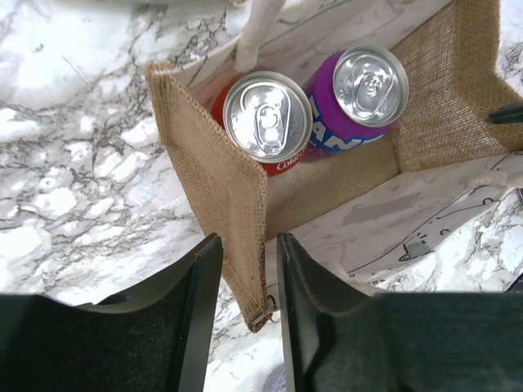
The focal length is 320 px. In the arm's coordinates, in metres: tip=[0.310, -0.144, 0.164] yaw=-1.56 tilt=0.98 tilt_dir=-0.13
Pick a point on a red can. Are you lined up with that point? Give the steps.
Red can: pixel (262, 109)
Where the gripper would land if lowered vertically: (246, 239)
Gap right in the image ≈ 0.013 m
Gap up in the image ≈ 0.075 m
Image right, in the arm's axes = (cos(yaw), sin(yaw)) = (cos(-1.56), sin(-1.56)) = (0.011, -1.000)
Image up, in the arm's axes = (-sin(yaw), cos(yaw)) = (1.000, 0.011)
Move = gap right × image right + gap up × image up = 0.013 × (0.011, -1.000) + 0.075 × (1.000, 0.011) = (0.075, -0.012) m
Goal = tip + move = (0.310, -0.144) + (0.075, -0.012) = (0.385, -0.156) m
Distance to move = √(0.075² + (-0.012)²) = 0.076 m
Lined up (within 0.02 m)? 0.076 ≥ 0.02, so no
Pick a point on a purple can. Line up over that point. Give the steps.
Purple can: pixel (356, 91)
Where the gripper would land if lowered vertically: (246, 239)
Gap right in the image ≈ 0.074 m
Gap up in the image ≈ 0.091 m
Image right, in the arm's axes = (cos(yaw), sin(yaw)) = (cos(-1.56), sin(-1.56)) = (0.011, -1.000)
Image up, in the arm's axes = (-sin(yaw), cos(yaw)) = (1.000, 0.011)
Move = gap right × image right + gap up × image up = 0.074 × (0.011, -1.000) + 0.091 × (1.000, 0.011) = (0.092, -0.073) m
Goal = tip + move = (0.310, -0.144) + (0.092, -0.073) = (0.402, -0.217) m
Distance to move = √(0.092² + (-0.073)²) = 0.117 m
Already lined up (within 0.02 m)? 0.117 ≥ 0.02, so no
